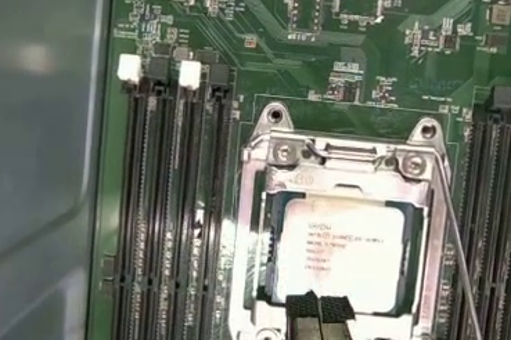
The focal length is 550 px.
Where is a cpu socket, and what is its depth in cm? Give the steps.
Pixel: (337, 163)
Edges: (237, 224), (442, 244)
Apparent size = sqrt((442 - 237)^2 + (244 - 224)^2) = 206 px
True size: about 7.6 cm
Distance from the camera = focal length * true size / apparent size = 550 * 7.6 / 206 = 20.3 cm
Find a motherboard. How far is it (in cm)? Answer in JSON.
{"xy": [371, 21], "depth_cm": 20.0}
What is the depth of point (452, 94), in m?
0.201
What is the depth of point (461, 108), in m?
0.202
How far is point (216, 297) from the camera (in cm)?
20.5
